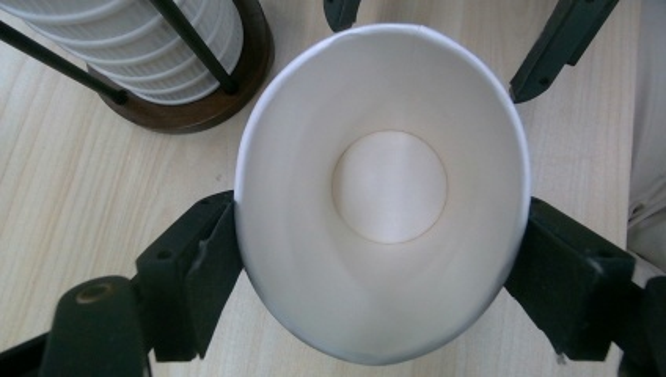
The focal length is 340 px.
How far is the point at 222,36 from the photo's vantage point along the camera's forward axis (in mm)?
172

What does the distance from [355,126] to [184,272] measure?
7.1 centimetres

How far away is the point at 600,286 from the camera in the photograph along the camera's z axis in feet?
0.200

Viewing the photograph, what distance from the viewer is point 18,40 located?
5.24 inches

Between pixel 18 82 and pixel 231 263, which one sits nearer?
pixel 231 263

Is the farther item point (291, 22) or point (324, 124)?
point (291, 22)

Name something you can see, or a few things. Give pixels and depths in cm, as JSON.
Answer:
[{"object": "cup", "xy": [385, 189], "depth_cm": 12.9}]

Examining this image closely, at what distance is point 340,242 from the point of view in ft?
0.378

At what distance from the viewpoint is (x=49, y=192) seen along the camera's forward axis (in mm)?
199

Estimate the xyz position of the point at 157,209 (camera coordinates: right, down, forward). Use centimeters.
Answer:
(-10.2, 1.2, 19.6)

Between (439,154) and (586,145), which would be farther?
(586,145)

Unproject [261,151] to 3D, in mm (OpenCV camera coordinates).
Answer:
(-18, -9, 87)

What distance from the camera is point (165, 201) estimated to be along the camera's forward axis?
19.7 centimetres

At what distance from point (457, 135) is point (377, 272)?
4.7 cm

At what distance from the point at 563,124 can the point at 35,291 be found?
318 millimetres

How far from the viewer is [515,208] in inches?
3.09

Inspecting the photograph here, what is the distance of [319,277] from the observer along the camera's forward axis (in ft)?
0.312

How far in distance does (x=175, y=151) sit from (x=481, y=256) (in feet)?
0.588
